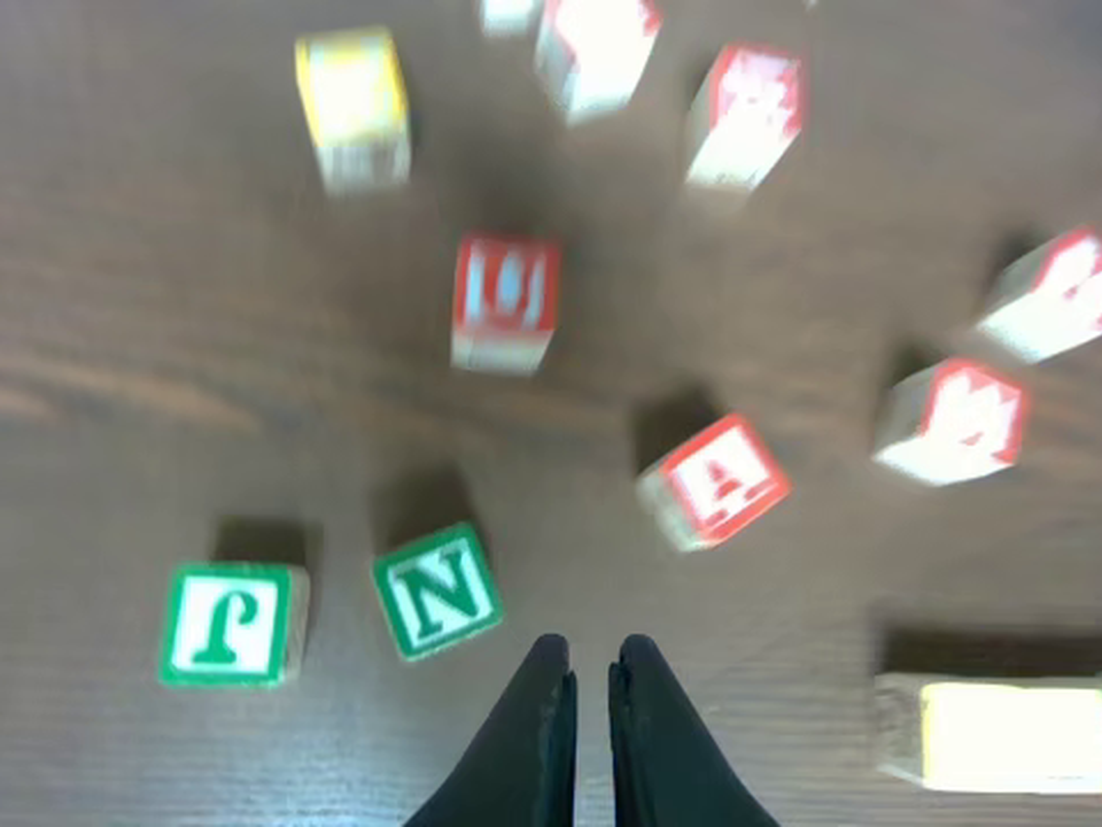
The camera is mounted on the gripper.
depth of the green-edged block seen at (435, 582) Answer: 20.4 centimeters
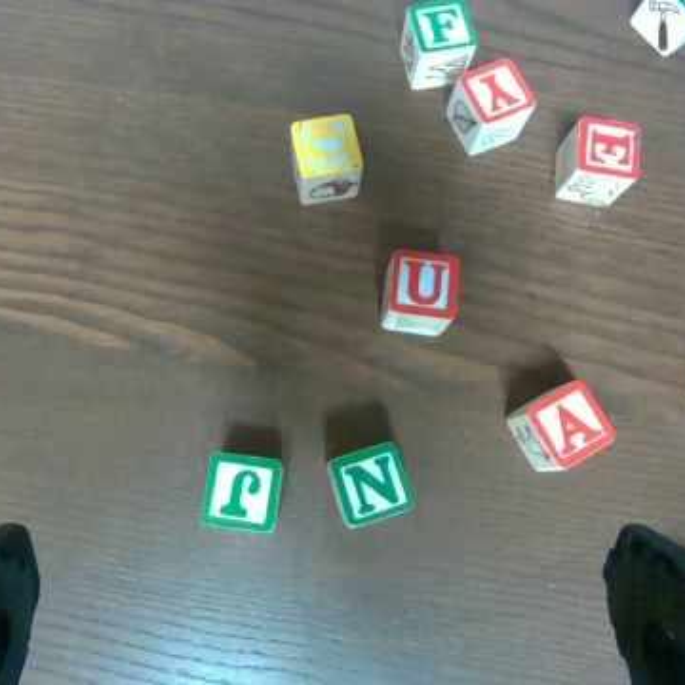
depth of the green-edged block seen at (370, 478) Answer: 25.7 centimeters
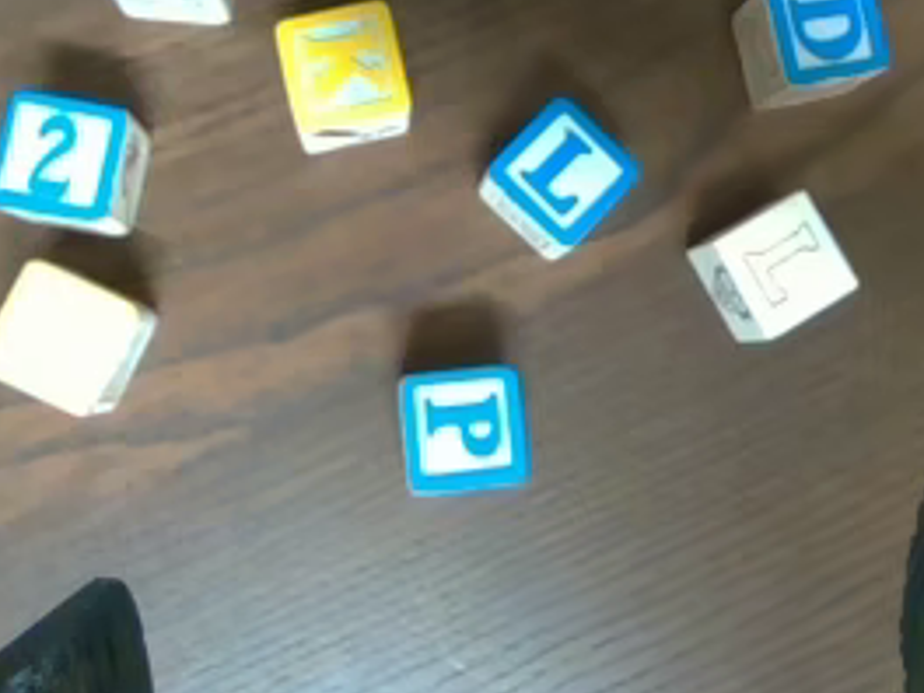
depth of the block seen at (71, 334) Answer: 28.0 centimeters
